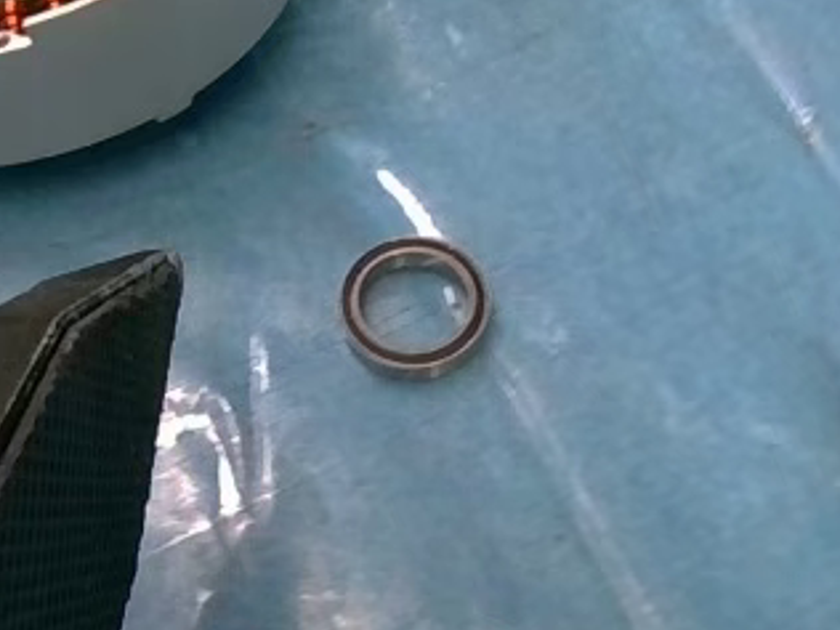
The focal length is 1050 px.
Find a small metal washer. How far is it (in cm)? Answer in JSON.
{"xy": [410, 253], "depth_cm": 14.7}
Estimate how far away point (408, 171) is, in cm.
15.9
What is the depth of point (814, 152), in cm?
15.9
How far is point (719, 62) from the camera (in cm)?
17.0
